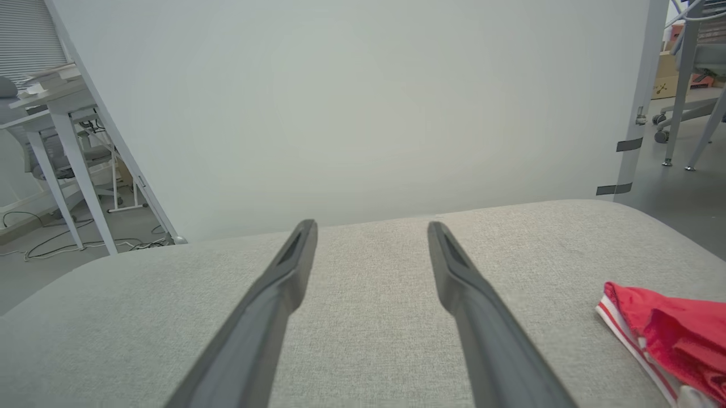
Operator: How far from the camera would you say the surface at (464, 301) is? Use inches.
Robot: 3.0 inches
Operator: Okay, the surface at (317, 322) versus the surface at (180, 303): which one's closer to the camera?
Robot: the surface at (317, 322)
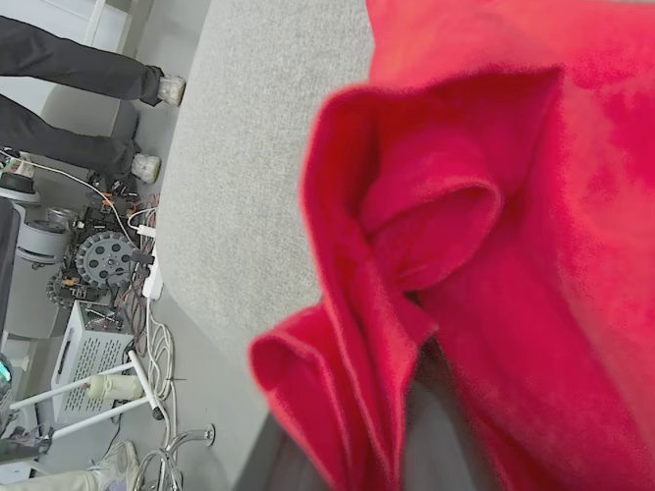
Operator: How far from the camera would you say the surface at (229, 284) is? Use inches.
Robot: 11.8 inches
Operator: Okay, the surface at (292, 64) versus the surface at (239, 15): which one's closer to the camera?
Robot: the surface at (292, 64)
